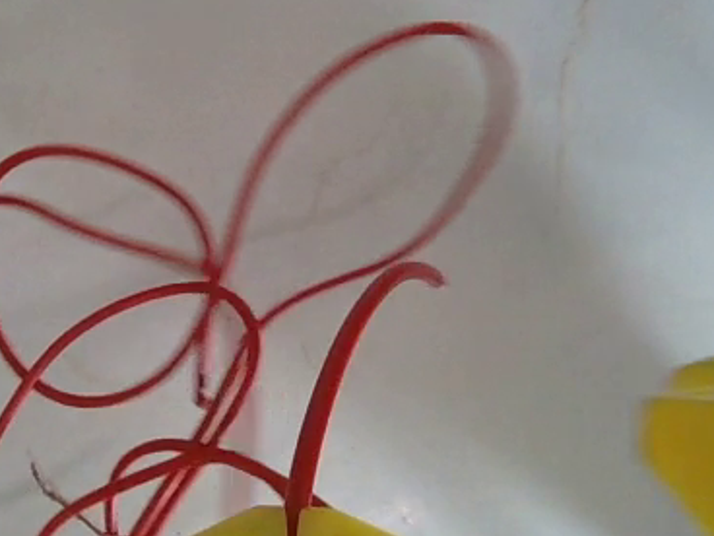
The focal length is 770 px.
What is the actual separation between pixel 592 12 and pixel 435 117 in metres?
0.092

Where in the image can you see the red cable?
(330,385)

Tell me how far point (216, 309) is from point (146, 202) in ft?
0.139

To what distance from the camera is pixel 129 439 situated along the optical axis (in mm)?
239

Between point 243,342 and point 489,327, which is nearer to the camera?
point 243,342

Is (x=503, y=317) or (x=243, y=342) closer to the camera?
(x=243, y=342)

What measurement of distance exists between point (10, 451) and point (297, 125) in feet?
0.472

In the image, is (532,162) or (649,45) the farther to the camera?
(649,45)

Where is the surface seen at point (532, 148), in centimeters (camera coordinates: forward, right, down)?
(31.2, 6.9, -4.8)

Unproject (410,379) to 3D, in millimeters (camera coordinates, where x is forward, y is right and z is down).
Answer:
(283, 19, 41)

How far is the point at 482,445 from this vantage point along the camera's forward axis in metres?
0.295

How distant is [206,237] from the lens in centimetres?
25.4

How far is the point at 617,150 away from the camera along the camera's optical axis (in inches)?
13.02

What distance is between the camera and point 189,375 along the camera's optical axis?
24.9cm

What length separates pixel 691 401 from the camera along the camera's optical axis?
0.157m

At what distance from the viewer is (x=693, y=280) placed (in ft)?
1.128

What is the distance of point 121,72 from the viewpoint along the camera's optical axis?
0.244 metres

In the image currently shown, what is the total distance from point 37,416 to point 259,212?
0.098 m
